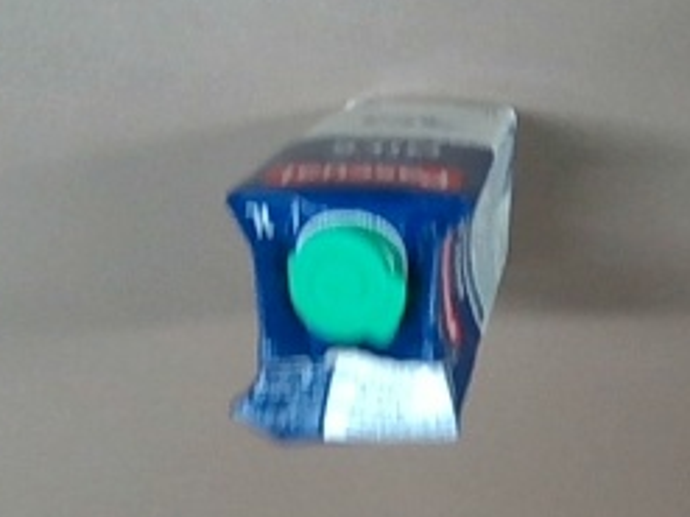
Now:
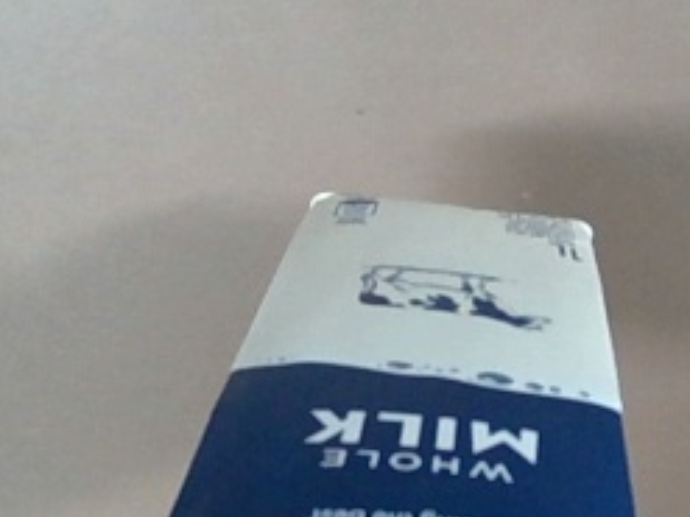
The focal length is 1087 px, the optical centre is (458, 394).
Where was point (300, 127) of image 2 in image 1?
[657, 90]
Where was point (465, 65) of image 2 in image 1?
out of view
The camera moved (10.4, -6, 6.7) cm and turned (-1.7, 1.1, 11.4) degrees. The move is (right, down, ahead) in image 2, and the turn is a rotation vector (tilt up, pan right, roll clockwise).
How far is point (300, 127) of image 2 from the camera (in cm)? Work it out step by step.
Match in image 1: (657, 90)
Lens distortion: small
Without the rotation = (657, 90) rotated by (1.7, -1.1, -11.4) degrees = (570, 24)
Parallax in x = 570 − 300 = 270 px
Pixels from centre = 570 − 458 = 112 px
Depth = (focal length × move right − pixels from centre × move ahead) / parallax = (1087 × 10.4 − 112 × 6.7) / 270 = (11304.8 − 750.4) / 270 = 10554.4 / 270 = 39.1 cm
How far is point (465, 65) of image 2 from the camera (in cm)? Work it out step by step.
Match in image 1: out of view, so can't triangulate
Depth ≈ 38.3 cm
